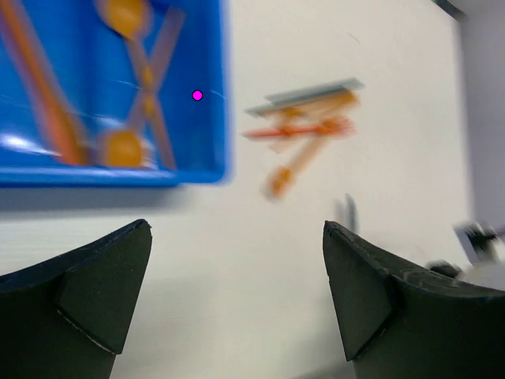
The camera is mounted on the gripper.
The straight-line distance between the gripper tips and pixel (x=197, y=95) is 172 millimetres.
